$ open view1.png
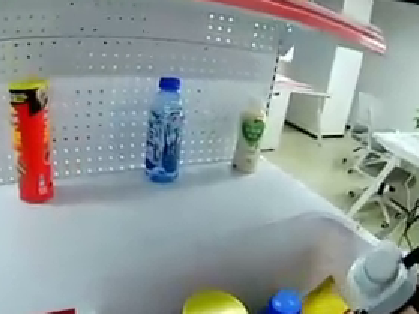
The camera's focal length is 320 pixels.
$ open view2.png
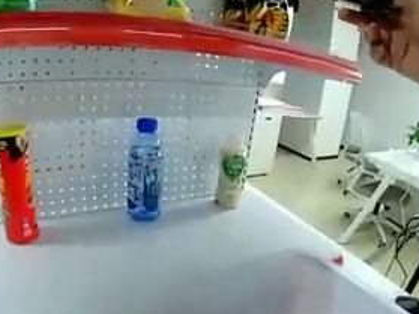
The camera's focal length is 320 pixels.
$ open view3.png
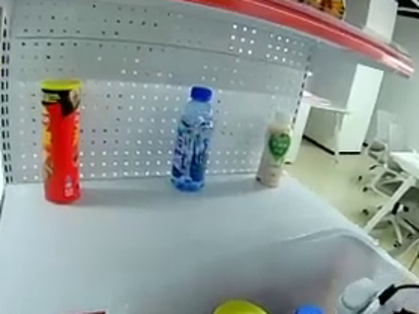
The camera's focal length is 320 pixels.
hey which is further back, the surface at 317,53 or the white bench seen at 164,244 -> the surface at 317,53
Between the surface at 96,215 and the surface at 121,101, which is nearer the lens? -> the surface at 96,215
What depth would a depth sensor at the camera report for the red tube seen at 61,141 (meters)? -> approximately 0.472 metres
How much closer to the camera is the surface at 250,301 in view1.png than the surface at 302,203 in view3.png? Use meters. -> 0.266 metres
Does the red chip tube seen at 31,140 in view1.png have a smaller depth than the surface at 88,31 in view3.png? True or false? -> true
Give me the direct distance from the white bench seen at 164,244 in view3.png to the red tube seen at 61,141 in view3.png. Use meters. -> approximately 0.234 metres
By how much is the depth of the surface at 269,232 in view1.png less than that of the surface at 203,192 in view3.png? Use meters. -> 0.221 metres
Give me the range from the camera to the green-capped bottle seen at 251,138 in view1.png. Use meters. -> approximately 0.712 metres
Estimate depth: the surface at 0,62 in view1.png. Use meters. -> approximately 0.469 metres
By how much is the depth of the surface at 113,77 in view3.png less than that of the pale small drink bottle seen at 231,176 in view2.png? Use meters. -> 0.138 metres
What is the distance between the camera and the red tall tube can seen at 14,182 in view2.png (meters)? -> approximately 0.455 metres
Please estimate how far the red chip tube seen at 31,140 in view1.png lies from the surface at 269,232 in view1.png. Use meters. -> approximately 0.396 metres
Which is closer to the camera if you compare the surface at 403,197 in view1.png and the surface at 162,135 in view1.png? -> the surface at 162,135 in view1.png
